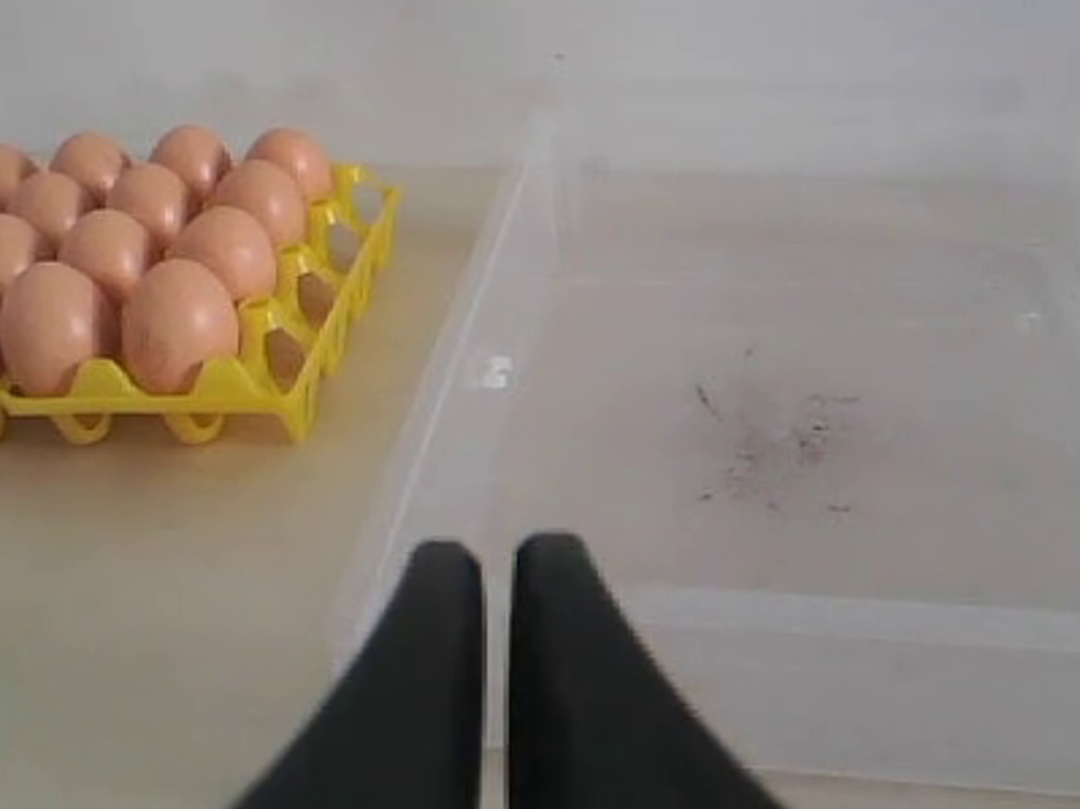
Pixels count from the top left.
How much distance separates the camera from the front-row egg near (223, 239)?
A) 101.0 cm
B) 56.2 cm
B
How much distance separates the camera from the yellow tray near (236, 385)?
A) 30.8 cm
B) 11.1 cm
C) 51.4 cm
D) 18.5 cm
C
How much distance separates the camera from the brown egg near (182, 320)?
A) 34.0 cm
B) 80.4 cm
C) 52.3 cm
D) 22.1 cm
C
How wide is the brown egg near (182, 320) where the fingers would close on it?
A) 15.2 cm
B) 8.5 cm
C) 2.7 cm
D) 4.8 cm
D
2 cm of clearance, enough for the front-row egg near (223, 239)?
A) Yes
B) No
B
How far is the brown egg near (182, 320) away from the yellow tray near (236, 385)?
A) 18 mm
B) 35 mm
B
